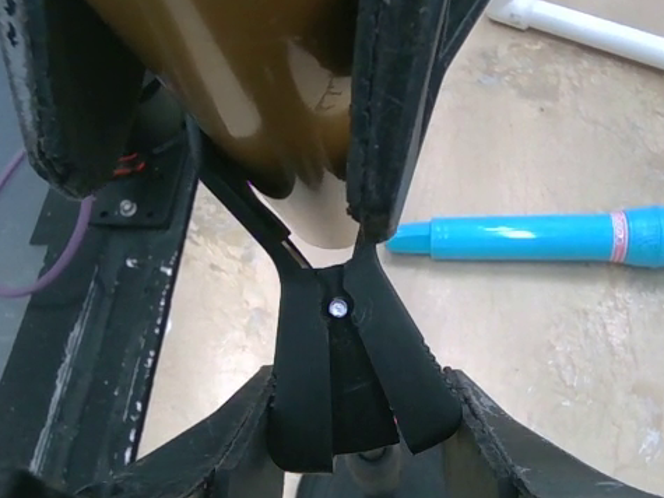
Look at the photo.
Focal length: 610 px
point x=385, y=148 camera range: 6.9cm
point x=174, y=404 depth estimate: 43.6cm
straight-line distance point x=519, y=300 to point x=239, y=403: 36.2cm
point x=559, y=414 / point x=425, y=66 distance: 38.1cm
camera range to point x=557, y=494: 6.8cm
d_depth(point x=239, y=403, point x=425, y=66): 4.9cm
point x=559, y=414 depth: 39.4cm
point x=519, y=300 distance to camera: 44.1cm
